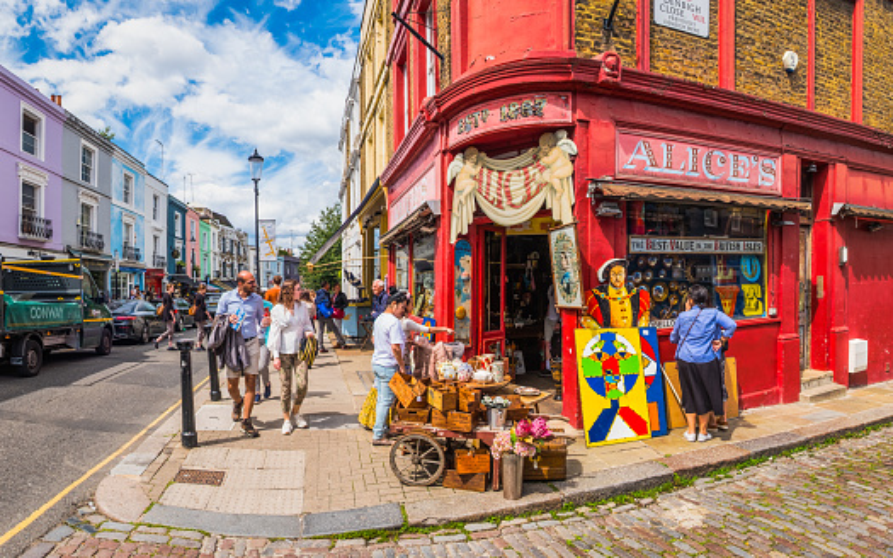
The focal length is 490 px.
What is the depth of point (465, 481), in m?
4.48
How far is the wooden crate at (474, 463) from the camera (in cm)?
446.9
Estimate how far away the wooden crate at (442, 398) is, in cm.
471.5
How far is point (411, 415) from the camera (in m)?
4.84
